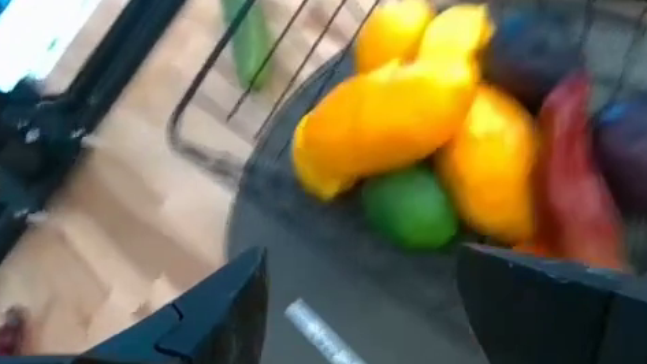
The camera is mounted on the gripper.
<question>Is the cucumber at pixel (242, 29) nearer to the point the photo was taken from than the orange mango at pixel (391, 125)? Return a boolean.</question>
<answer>false</answer>
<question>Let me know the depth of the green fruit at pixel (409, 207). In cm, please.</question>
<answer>27 cm</answer>
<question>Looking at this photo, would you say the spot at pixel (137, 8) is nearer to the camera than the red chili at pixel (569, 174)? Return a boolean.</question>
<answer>false</answer>
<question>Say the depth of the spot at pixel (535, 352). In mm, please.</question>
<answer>75 mm</answer>
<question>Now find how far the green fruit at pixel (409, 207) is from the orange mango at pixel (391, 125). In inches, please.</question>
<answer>2 in</answer>
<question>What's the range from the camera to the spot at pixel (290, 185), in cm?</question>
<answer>38 cm</answer>
